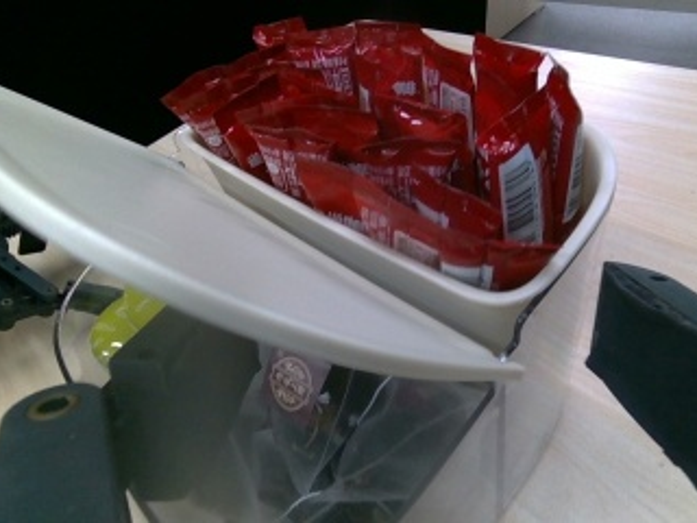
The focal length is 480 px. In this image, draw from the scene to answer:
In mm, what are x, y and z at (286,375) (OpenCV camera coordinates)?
(-18, 33, 139)

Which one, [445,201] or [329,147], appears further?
[329,147]

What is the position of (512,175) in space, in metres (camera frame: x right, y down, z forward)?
(0.039, -0.020, 0.110)

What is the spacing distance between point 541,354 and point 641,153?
264 mm

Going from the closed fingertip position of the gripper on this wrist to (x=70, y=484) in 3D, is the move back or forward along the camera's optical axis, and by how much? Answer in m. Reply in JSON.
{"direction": "back", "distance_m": 0.061}

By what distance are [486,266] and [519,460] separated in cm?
9.8

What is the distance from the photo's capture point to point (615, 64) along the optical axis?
15.58 inches

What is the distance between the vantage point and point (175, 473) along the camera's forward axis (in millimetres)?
69

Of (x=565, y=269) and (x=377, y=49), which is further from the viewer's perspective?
(x=377, y=49)

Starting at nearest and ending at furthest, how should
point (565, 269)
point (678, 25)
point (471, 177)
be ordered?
point (565, 269) → point (471, 177) → point (678, 25)

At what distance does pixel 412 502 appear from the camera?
0.356 feet

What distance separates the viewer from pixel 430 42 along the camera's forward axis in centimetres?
14.7

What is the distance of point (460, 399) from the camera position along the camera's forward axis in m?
0.115

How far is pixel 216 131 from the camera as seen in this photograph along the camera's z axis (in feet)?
0.561

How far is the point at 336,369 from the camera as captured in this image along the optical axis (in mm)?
135

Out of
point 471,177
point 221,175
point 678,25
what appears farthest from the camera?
point 678,25

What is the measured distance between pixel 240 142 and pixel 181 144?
0.135 ft

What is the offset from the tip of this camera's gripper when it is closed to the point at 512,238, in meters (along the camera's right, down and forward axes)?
(0.026, -0.012, 0.010)

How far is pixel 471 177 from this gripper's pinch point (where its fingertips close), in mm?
37

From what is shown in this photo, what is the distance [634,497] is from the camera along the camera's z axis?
0.181 m

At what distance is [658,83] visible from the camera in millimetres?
361

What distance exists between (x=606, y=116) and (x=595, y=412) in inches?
9.69

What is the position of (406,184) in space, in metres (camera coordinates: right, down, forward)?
(0.015, -0.020, 0.125)

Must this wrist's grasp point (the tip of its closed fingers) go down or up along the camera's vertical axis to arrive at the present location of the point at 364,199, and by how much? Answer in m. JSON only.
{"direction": "up", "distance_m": 0.022}

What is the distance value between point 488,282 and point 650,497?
145 mm

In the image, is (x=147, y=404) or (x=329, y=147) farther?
(x=329, y=147)

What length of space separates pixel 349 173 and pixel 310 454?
8.0 centimetres
